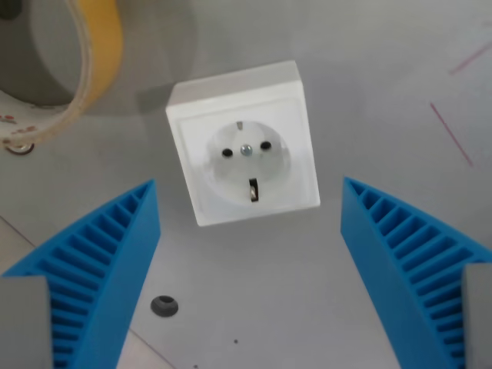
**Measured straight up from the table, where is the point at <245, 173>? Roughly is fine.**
The point at <245, 173> is 3 cm above the table.

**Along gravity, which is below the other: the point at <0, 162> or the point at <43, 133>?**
The one that's lower is the point at <0, 162>.

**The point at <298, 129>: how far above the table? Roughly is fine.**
The point at <298, 129> is 5 cm above the table.

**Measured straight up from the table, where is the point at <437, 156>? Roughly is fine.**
The point at <437, 156> is 0 cm above the table.

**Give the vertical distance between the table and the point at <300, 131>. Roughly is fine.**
The point at <300, 131> is 5 cm above the table.

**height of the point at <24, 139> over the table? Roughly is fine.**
Relative to the table, the height of the point at <24, 139> is 5 cm.

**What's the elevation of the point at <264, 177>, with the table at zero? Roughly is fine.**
Measured up from the table, the point at <264, 177> is at 4 cm.

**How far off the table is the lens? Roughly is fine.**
The camera is 24 cm above the table.

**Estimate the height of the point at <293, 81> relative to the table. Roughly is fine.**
Measured up from the table, the point at <293, 81> is at 4 cm.

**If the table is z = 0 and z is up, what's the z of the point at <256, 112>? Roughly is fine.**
Measured up from the table, the point at <256, 112> is at 5 cm.

